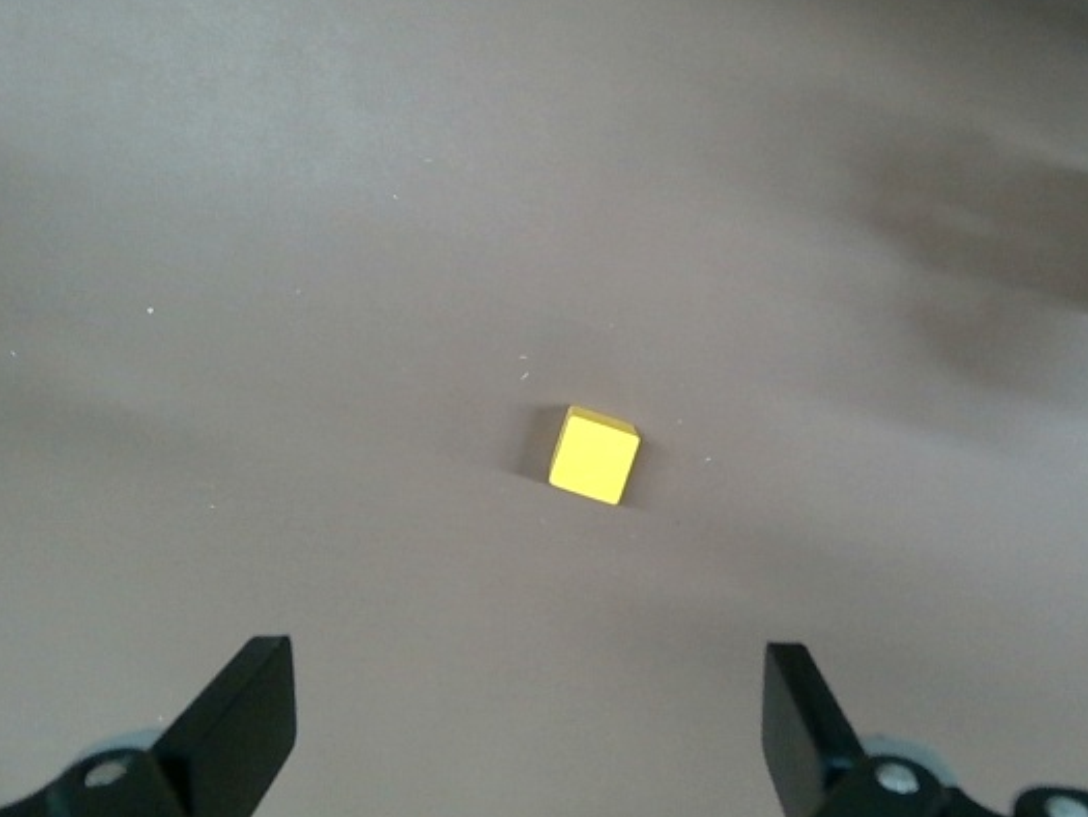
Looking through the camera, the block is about 53.7 cm away.
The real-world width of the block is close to 5.5 cm.
